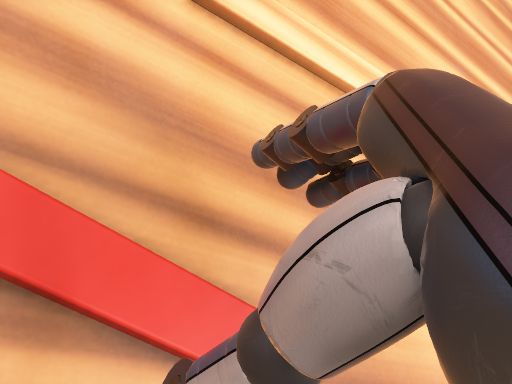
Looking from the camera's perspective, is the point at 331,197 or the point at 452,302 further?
the point at 331,197

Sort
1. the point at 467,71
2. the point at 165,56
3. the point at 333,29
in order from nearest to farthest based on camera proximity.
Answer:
the point at 165,56
the point at 333,29
the point at 467,71

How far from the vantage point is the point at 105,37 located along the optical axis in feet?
0.701

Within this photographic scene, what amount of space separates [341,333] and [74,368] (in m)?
0.116

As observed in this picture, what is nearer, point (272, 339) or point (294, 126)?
point (272, 339)

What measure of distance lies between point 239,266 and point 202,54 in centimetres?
11.0

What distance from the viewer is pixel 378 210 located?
0.077 meters

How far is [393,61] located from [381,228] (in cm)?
33.8

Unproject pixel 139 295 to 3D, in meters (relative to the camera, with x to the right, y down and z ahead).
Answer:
(-0.042, 0.037, 0.173)

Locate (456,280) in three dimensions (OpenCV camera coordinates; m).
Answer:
(0.026, 0.011, 0.062)

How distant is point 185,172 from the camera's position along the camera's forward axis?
217mm

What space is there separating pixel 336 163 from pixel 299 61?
0.137 m

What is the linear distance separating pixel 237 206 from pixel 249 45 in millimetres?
101

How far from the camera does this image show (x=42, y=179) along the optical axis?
0.175 m

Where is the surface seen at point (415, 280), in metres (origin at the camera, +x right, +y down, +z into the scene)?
(0.024, 0.014, 0.074)

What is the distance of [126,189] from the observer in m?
0.196

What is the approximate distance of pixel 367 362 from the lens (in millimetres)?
251

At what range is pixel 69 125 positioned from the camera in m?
0.189

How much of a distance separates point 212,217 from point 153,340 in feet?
0.210

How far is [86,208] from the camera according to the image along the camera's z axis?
0.598 ft

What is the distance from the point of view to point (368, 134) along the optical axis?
0.102 m

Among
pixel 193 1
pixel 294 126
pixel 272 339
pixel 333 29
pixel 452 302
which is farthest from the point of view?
pixel 333 29

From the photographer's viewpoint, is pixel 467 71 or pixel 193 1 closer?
pixel 193 1
